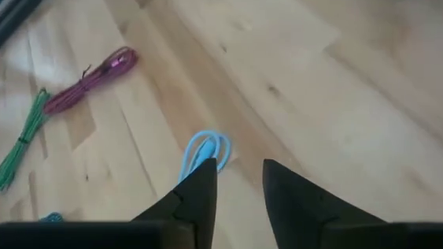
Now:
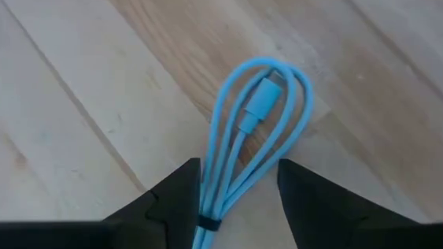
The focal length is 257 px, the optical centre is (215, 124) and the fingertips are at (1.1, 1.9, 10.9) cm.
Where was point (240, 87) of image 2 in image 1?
[198, 145]
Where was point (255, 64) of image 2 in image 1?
[205, 133]
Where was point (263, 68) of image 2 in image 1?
[208, 136]
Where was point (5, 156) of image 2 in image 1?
[103, 172]
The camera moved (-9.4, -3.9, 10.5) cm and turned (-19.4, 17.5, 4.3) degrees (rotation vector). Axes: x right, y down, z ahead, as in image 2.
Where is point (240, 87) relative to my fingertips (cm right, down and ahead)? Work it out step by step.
Same point in image 1: (198, 145)
Lens distortion: small
With the camera's turn undone = (198, 145) rotated by (19.4, -17.5, -4.3) degrees = (111, 59)
Disparity in x = 111 - 240 = -129 px
Pixels from centre = 111 - 215 = -104 px
Depth = (focal length · move right - pixels from centre · move ahead) / disparity = (257 · (-9.4) - (-104) · 10.5) / (-129) = (-2415.8 - (-1092)) / (-129) = -1323.8 / (-129) = 10.3 cm
Right of the camera = (x - centre x) · depth / focal length = (240 - 215) · 10.3 / 257 = 1.0 cm
Down from the camera = (y - centre y) · depth / focal length = (87 - 124) · 10.3 / 257 = -1.5 cm
Offset = (right, down, depth) - fingertips = (1.0, -1.5, 10.3) - (1.1, 1.9, 10.9) = (-0.1, -3.4, -0.6) cm
Between the fingers? no
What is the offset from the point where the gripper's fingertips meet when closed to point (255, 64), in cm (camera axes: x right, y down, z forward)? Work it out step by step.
Same point in image 1: (205, 133)
Lens distortion: small
With the camera's turn undone = (205, 133) rotated by (19.4, -17.5, -4.3) degrees = (117, 45)
Disparity in x = 117 - 255 = -138 px
Pixels from centre = 117 - 215 = -98 px
Depth = (focal length · move right - pixels from centre · move ahead) / disparity = (257 · (-9.4) - (-98) · 10.5) / (-138) = (-2415.8 - (-1029)) / (-138) = -1386.8 / (-138) = 10.0 cm
Right of the camera = (x - centre x) · depth / focal length = (255 - 215) · 10.0 / 257 = 1.6 cm
Down from the camera = (y - centre y) · depth / focal length = (64 - 124) · 10.0 / 257 = -2.3 cm
Offset = (right, down, depth) - fingertips = (1.6, -2.3, 10.0) - (1.1, 1.9, 10.9) = (0.5, -4.2, -0.9) cm
Between the fingers? no
